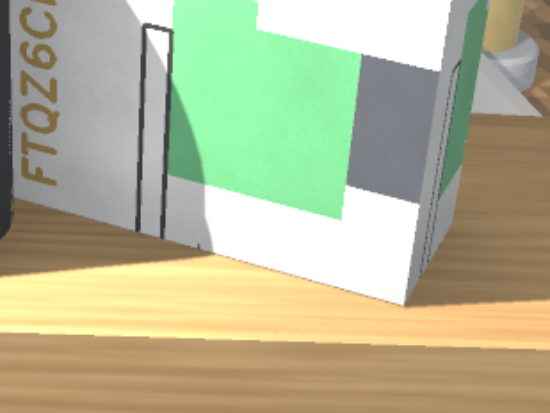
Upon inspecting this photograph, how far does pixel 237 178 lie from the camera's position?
0.44 meters

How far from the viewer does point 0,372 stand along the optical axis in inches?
16.53

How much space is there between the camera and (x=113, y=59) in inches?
17.34

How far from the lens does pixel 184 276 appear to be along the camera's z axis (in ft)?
1.47
